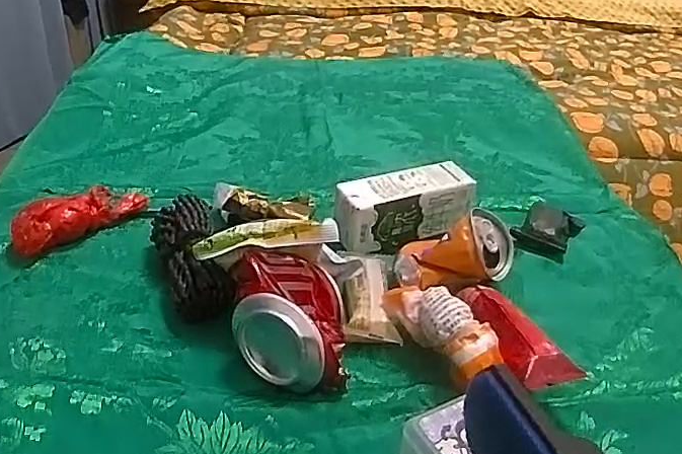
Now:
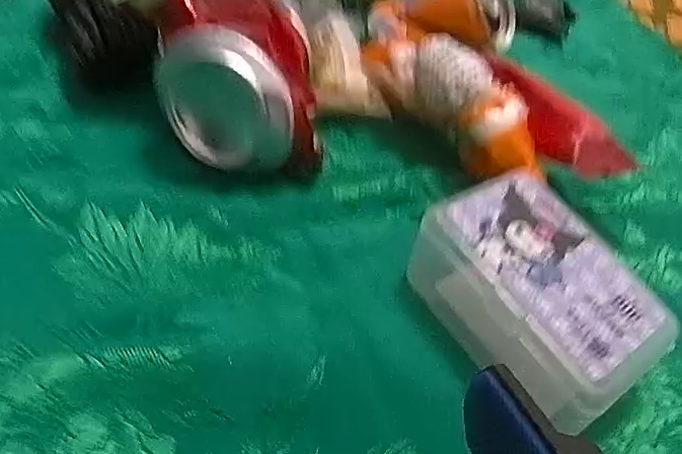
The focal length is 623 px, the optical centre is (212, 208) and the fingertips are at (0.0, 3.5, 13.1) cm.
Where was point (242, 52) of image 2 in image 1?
[290, 308]
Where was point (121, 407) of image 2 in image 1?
out of view
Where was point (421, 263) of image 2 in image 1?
out of view
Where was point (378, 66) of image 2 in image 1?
[394, 306]
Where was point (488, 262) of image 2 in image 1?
out of view
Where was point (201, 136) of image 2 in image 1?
[263, 364]
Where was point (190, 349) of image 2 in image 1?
out of view
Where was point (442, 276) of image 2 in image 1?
out of view
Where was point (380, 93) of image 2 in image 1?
[395, 327]
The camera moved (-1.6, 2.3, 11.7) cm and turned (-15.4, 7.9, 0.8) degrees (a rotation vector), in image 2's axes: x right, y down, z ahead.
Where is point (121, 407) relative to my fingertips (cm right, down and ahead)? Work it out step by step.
In image 1: out of view, so can't triangulate
Estimated depth ≈ 18.5 cm
Right of the camera ≈ -2.9 cm
Down from the camera ≈ 6.2 cm
From the fingertips = (right, down, depth) - fingertips = (-2.9, 6.2, 18.5) - (0.0, 3.5, 13.1) = (-2.9, 2.7, 5.4) cm
Between the fingers? no
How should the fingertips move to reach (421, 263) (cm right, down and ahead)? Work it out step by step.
In image 1: out of view, so can't triangulate
Estimated depth ≈ 21.0 cm
Right of the camera ≈ 7.3 cm
Down from the camera ≈ 2.0 cm
From the fingertips = (right, down, depth) - fingertips = (7.3, 2.0, 21.0) - (0.0, 3.5, 13.1) = (7.3, -1.5, 7.9) cm
Between the fingers? no
